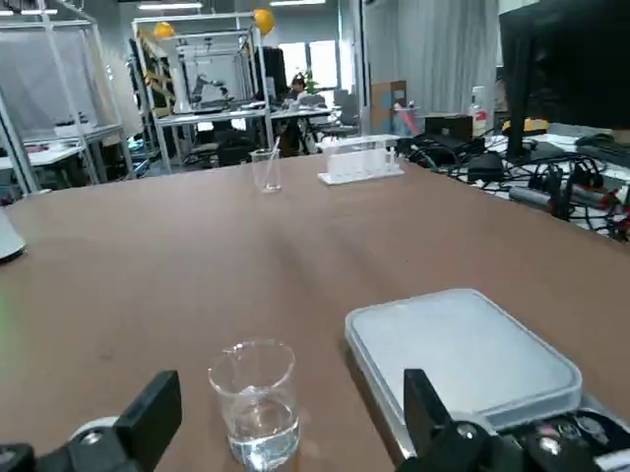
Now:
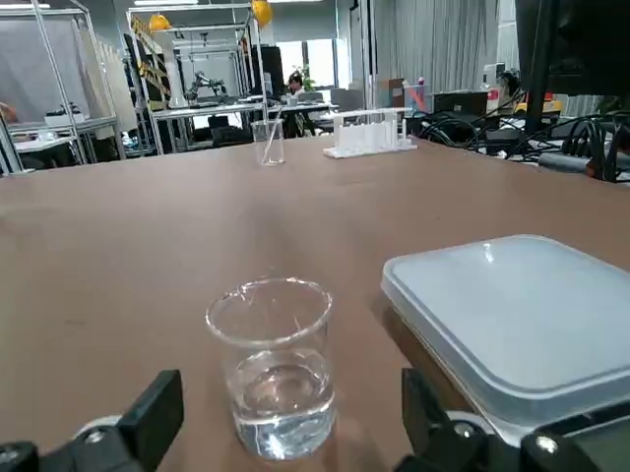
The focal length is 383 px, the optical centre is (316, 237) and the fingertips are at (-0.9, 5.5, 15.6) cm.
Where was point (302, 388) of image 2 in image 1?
[278, 417]
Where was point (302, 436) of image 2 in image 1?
[275, 452]
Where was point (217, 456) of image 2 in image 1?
[216, 466]
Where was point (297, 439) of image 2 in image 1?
[271, 454]
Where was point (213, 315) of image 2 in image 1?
[213, 369]
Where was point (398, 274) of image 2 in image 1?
[356, 327]
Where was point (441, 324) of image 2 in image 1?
[379, 373]
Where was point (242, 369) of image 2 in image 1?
[234, 403]
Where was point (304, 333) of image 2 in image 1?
[276, 384]
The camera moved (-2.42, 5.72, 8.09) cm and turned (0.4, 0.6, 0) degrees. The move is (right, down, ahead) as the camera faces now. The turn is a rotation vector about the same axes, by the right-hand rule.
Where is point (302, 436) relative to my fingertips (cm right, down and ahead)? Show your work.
Match in image 1: (275, 452)
Lens distortion: small
Corrected for the turn = (275, 452) rotated by (-0.4, -0.6, 0) degrees = (271, 456)
Shift in x = 271 - 302 = -31 px
Pixels from centre = 271 - 316 = -45 px
Depth = (focal length × move right - pixels from centre × move ahead) / shift = (383 × (-2.42) - (-45) × 8.09) / (-31) = (-926.86 - (-364.05)) / (-31) = -562.81 / (-31) = 18.2 cm
Right of the camera = (x - centre x) × depth / focal length = (302 - 316) × 18.2 / 383 = -0.7 cm
Down from the camera = (y - centre y) × depth / focal length = (436 - 237) × 18.2 / 383 = 9.5 cm
From the fingertips = (right, down, depth) - fingertips = (-0.7, 9.5, 18.2) - (-0.9, 5.5, 15.6) = (0.2, 4.0, 2.6) cm
Between the fingers? no
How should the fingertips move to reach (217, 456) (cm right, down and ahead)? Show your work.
Match in image 1: (216, 466)
Lens distortion: small, but the parallax is too slight for a reliable depth
Depth ≈ 18.5 cm
Right of the camera ≈ -4.9 cm
Down from the camera ≈ 10.7 cm
From the fingertips = (right, down, depth) - fingertips = (-4.9, 10.7, 18.5) - (-0.9, 5.5, 15.6) = (-4.0, 5.2, 2.9) cm
Between the fingers? no
